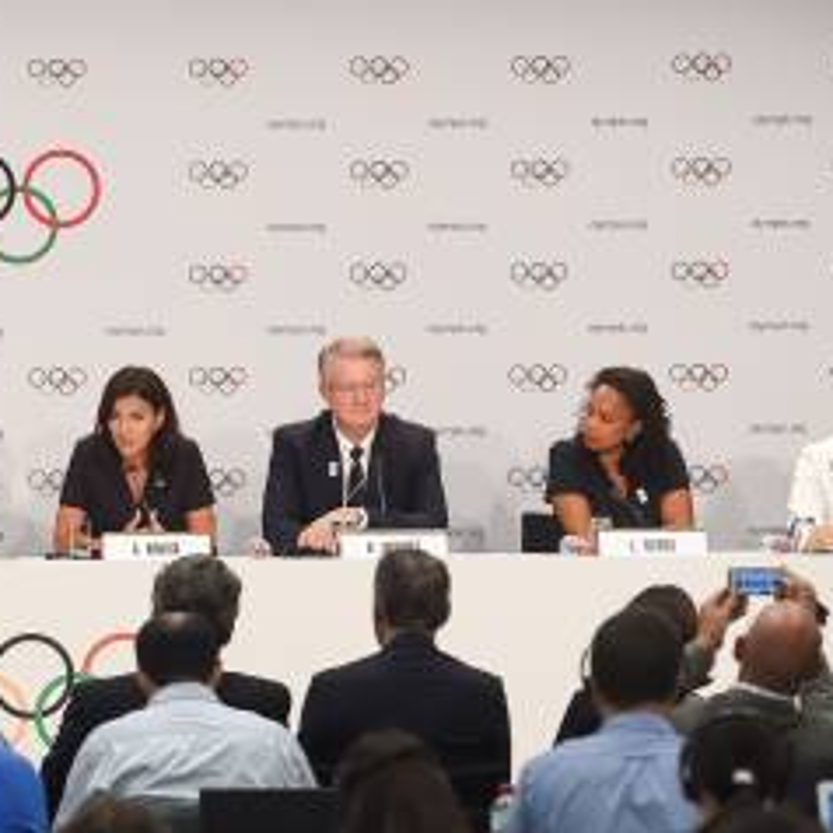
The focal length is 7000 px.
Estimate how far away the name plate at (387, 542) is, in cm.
2271.9
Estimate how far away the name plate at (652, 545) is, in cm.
2271.9
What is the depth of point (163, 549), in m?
22.56
